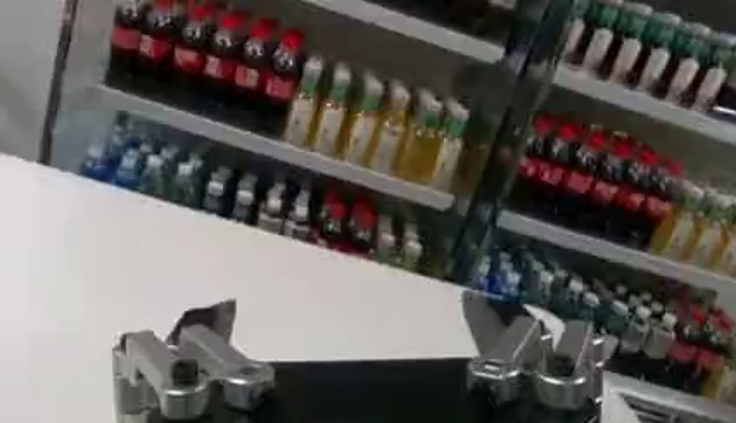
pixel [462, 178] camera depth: 4.5 ft
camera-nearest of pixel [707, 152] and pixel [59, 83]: pixel [59, 83]
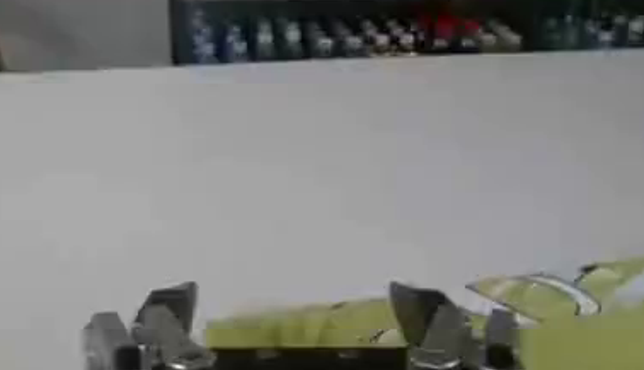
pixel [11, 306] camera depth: 0.9 ft
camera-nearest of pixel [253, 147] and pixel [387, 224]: pixel [387, 224]
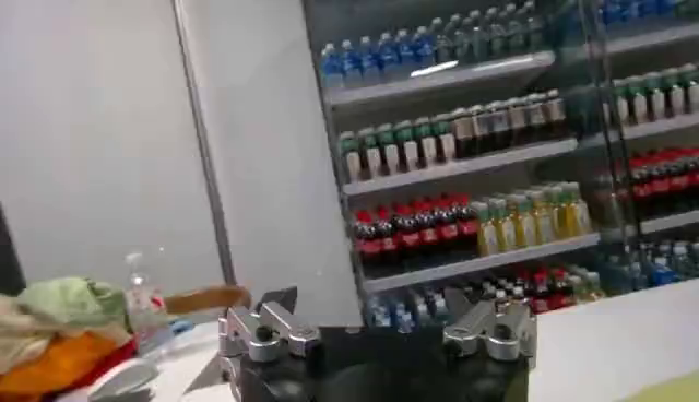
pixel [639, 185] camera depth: 4.5 ft
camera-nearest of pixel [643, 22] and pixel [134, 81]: pixel [643, 22]
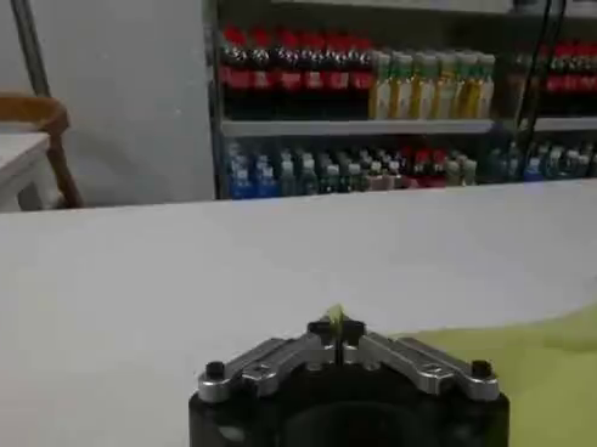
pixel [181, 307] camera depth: 1.0 ft
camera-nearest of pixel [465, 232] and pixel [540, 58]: pixel [465, 232]
